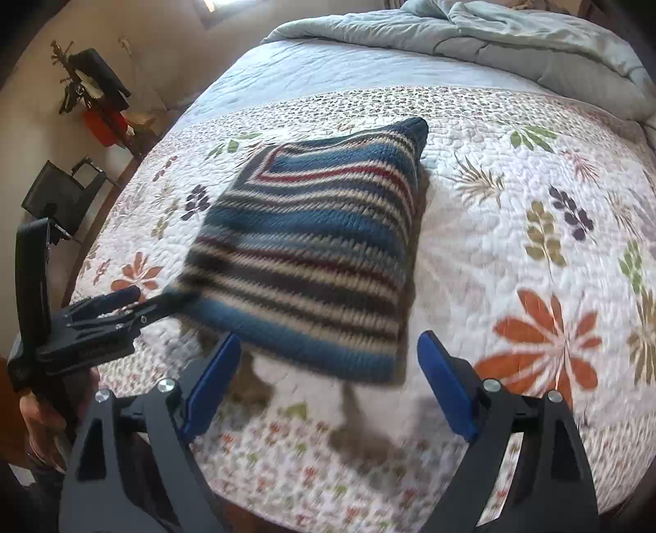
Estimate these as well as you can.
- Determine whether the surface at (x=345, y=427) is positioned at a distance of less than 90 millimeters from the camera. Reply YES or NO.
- NO
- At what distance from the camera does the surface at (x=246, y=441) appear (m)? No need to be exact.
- I'd estimate 0.21 meters.
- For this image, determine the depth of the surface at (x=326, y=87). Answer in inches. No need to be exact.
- It's roughly 21 inches from the lens.
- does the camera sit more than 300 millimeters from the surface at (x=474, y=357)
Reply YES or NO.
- NO
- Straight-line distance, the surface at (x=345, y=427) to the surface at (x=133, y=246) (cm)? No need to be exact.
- About 50 centimeters, straight-line.
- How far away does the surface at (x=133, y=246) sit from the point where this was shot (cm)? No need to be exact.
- Maybe 40 centimeters.
